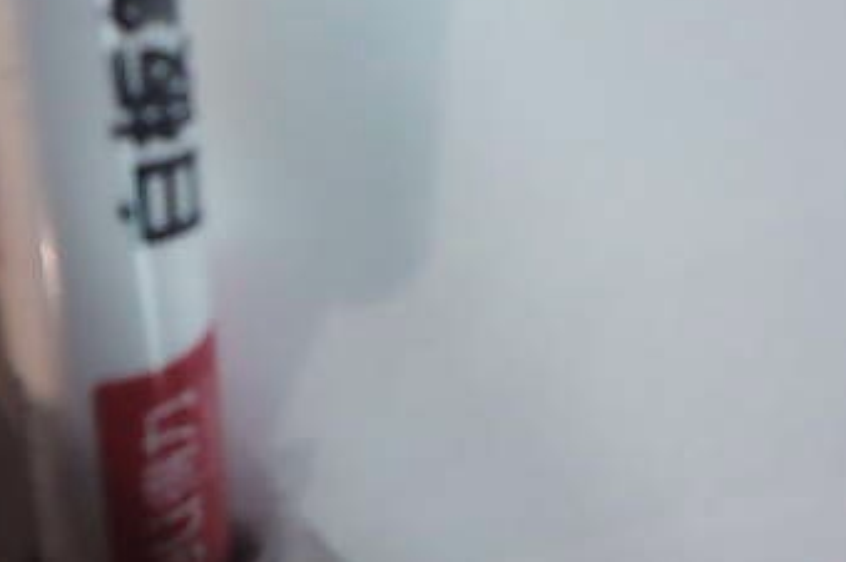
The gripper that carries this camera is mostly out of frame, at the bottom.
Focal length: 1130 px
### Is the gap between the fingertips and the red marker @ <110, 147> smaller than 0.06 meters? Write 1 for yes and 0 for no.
1

